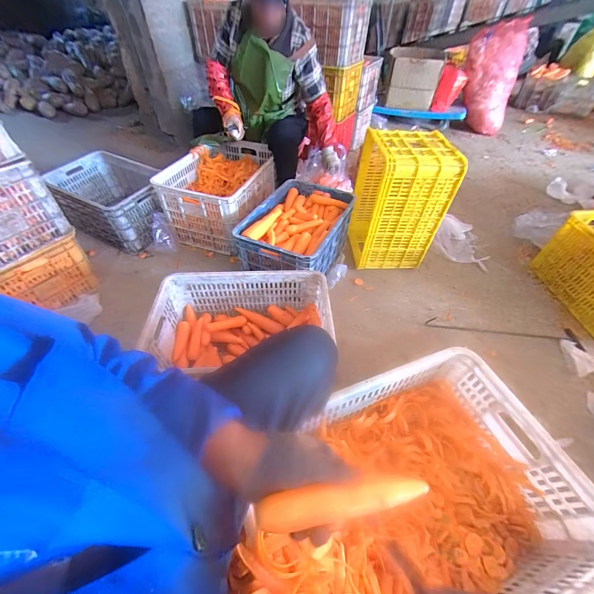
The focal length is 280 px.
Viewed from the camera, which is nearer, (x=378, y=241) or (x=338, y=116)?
(x=378, y=241)

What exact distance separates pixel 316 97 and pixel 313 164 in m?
0.317

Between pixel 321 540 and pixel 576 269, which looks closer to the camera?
pixel 321 540

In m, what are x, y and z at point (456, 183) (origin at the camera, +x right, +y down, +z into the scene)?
(0.598, -0.426, 1.034)

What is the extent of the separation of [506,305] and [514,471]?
0.835 m

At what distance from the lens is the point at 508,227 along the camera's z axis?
1.587 meters

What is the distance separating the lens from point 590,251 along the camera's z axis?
3.754 ft

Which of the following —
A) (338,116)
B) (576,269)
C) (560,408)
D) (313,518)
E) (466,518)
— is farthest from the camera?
(338,116)

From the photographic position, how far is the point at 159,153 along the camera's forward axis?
2.197 metres

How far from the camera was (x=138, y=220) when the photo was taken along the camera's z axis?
1312 millimetres

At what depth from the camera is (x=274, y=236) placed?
1.149 metres

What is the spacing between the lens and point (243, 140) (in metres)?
1.587

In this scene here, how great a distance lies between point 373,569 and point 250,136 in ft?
5.975

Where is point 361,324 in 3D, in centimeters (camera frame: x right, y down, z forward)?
(26.8, 11.2, 114.0)

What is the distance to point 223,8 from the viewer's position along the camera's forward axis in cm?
170.4

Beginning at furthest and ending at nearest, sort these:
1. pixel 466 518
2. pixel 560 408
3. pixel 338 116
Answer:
1. pixel 338 116
2. pixel 560 408
3. pixel 466 518

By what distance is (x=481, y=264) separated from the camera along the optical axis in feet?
4.637

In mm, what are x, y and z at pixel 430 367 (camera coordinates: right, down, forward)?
(333, 177, 687)

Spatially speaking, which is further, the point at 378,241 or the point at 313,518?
the point at 378,241

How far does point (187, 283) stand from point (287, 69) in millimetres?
1170

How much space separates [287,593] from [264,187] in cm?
143.9

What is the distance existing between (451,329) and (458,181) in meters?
0.582

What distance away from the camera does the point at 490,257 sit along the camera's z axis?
1.450 metres
